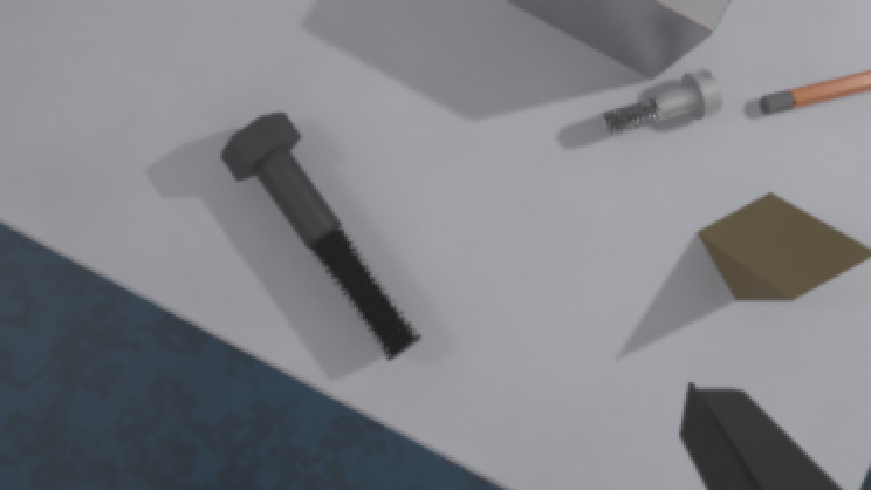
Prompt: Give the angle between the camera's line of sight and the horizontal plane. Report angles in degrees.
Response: 84°

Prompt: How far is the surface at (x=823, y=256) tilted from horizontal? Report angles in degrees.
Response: 57°

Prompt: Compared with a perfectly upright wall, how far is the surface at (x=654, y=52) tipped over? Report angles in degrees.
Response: 0°

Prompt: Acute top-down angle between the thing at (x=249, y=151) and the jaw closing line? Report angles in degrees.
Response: 54°

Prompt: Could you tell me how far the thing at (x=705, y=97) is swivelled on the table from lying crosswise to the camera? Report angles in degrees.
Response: 18°

